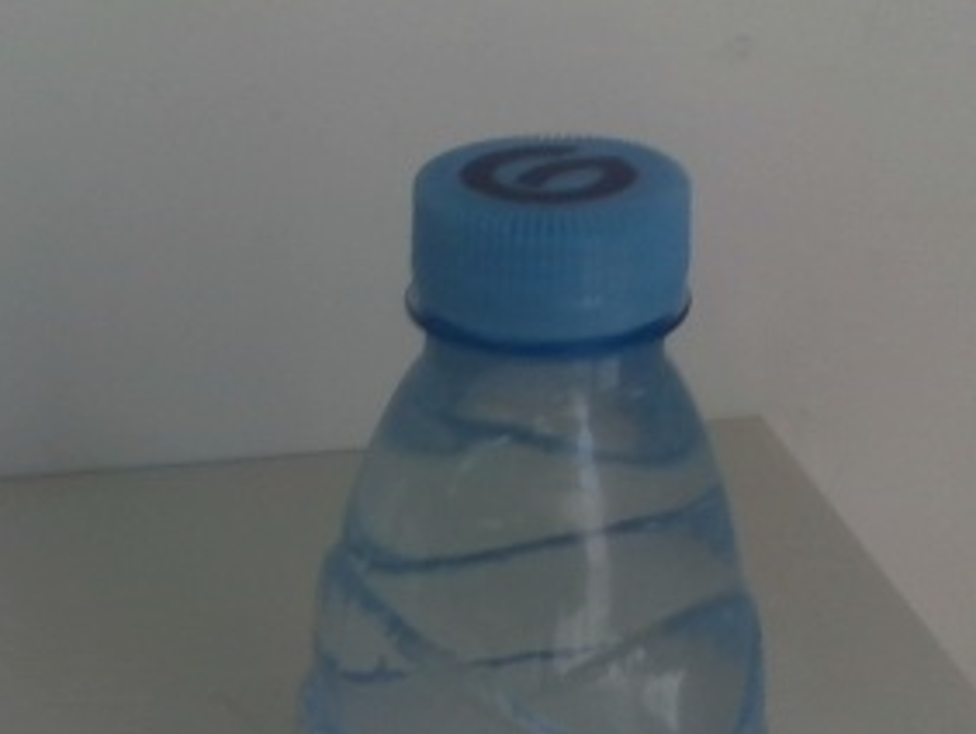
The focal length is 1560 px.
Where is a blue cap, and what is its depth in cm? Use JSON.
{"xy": [552, 212], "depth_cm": 16.9}
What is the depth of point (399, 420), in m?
0.192
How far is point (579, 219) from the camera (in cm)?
17.0
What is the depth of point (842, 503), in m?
0.498
